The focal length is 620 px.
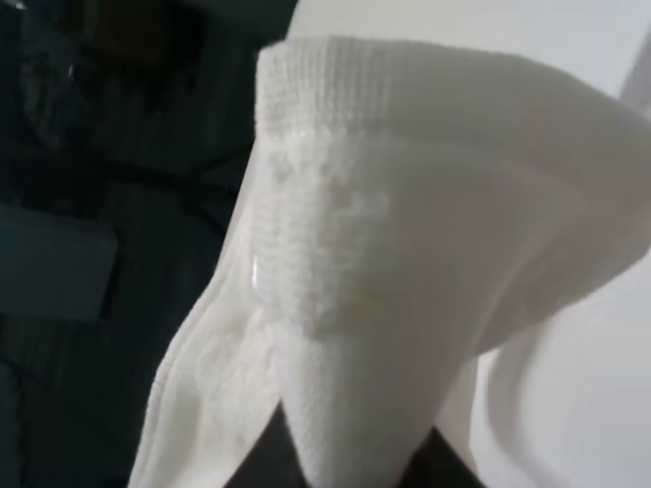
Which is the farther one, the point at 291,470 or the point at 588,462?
the point at 588,462

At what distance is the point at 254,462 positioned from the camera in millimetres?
88

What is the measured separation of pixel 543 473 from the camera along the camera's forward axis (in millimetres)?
283

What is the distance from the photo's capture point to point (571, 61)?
30.2cm

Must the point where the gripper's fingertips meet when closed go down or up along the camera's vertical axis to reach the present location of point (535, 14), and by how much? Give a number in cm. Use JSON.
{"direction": "up", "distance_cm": 15.0}

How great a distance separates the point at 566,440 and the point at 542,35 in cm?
19.8

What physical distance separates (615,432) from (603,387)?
18 mm

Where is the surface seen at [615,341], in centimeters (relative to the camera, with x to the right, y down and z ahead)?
(12.1, 4.0, 26.2)

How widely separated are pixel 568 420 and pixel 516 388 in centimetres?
3.0

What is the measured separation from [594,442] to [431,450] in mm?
208

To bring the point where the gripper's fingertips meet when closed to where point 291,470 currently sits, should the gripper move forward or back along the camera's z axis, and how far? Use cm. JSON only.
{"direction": "back", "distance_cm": 3.4}

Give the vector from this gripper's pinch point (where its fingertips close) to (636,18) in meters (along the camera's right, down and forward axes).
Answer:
(0.133, -0.130, 0.155)

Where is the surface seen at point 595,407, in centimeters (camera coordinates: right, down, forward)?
(11.4, 6.8, 26.7)

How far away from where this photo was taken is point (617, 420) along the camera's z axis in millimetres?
258

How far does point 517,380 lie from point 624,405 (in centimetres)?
5.4

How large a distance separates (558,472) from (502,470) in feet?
0.102

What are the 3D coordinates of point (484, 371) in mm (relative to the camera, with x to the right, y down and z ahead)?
(80, 64, 318)

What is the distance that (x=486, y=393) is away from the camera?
0.315 m

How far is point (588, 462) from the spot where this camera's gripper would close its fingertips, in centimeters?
19.2

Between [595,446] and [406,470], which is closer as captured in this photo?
[406,470]

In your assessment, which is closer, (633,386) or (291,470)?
(291,470)

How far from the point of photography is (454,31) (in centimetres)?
37.2

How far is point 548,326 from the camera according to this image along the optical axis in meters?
0.290

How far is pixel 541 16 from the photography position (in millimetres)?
320

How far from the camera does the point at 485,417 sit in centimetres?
31.4
